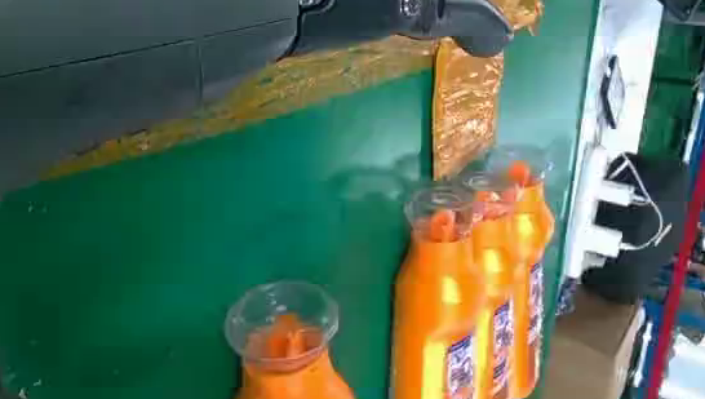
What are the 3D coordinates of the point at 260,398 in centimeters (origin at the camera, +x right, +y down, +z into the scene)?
(-5.3, 11.4, 32.7)

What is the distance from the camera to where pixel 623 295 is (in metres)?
1.015

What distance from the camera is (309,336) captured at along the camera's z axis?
13.02 inches

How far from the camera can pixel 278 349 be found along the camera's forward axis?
32.5 centimetres

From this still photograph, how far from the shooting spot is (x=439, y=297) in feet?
1.495

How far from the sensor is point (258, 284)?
354 mm

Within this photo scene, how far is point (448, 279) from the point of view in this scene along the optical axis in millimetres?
456

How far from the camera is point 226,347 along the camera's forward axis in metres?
0.347

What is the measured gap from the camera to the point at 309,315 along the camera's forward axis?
0.339 m

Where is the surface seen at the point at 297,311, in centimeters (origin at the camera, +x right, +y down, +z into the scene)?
(-3.3, 6.7, 34.0)

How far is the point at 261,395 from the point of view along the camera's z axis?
1.068 ft

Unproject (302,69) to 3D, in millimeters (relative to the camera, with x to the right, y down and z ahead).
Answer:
(-30, -79, 331)
